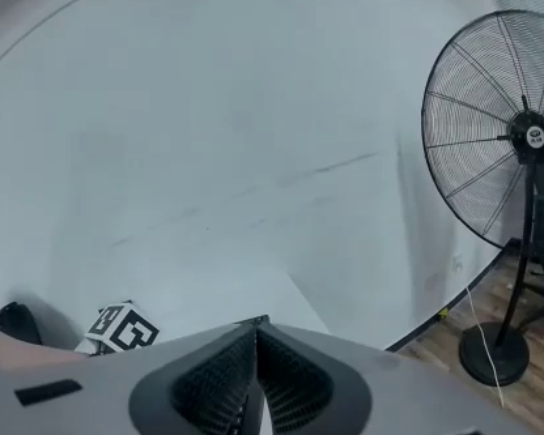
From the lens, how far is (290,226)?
26.64 inches

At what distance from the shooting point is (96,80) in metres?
0.448

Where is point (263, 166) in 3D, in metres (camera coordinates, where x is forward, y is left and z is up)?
(0.628, 0.026, 0.165)

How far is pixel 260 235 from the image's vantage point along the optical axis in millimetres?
656

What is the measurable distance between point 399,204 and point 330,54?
66.1cm

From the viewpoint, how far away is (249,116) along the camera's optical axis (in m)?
0.596

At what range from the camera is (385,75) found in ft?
2.269

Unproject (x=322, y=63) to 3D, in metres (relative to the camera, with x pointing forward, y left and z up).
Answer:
(0.626, -0.192, 0.568)

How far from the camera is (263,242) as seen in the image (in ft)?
2.168

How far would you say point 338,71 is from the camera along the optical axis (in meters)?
0.644

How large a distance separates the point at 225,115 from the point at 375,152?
0.571 meters

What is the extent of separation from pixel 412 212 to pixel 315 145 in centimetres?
55.2

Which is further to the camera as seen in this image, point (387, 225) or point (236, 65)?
point (387, 225)

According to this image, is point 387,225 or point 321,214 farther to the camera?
point 387,225

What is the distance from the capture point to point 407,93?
728 mm

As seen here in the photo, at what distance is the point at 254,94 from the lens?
0.589 meters

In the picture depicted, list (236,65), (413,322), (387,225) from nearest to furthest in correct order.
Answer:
(236,65) < (387,225) < (413,322)

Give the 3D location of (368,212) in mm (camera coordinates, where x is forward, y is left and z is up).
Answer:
(744, -378, 24)

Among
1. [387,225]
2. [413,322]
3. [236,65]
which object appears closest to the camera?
[236,65]

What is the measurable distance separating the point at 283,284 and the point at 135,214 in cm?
54.1

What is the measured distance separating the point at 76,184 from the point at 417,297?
5.248ft

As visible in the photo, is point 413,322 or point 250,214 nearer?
point 250,214

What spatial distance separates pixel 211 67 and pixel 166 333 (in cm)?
96.3
